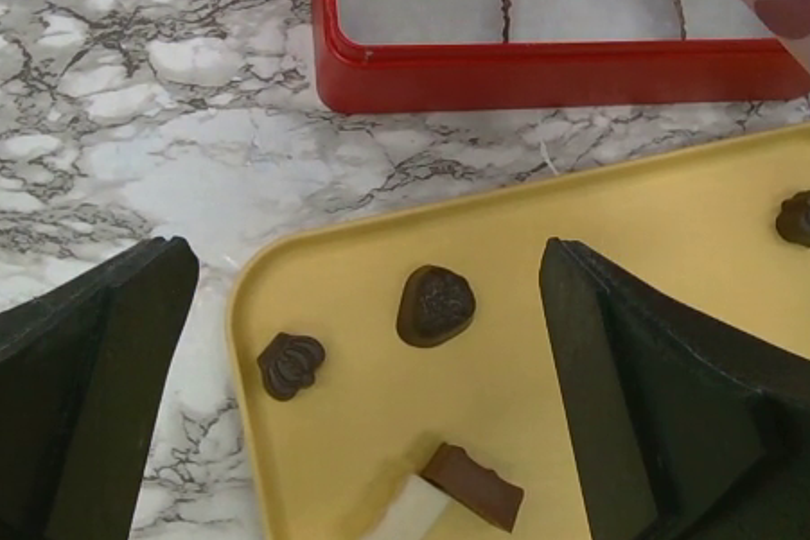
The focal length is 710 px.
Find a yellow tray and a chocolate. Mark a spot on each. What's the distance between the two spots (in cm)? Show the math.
Yellow tray: pixel (658, 205), depth ~ 31.7 cm
Chocolate: pixel (435, 304), depth ~ 27.4 cm
Offset in the image plane ~ 10.9 cm
Depth offset = 31.7 - 27.4 = 4.3 cm
Total distance = sqrt(offset in the image plane**2 + depth offset**2) = sqrt(10.9**2 + 4.3**2) = 11.7 cm
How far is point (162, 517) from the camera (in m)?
0.257
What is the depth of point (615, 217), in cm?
31.2
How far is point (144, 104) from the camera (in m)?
0.294
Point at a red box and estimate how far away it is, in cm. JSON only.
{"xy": [568, 74], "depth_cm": 28.3}
